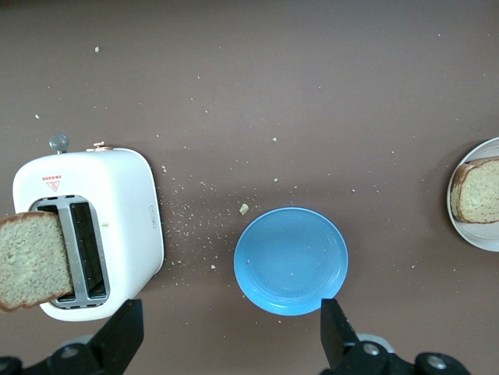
For a grab at the centre of this view, which way would the grab be too far relative to the toaster, left or right?
right

From the camera's view, to sweep the toaster away from the gripper, do you sweep to the left?
yes

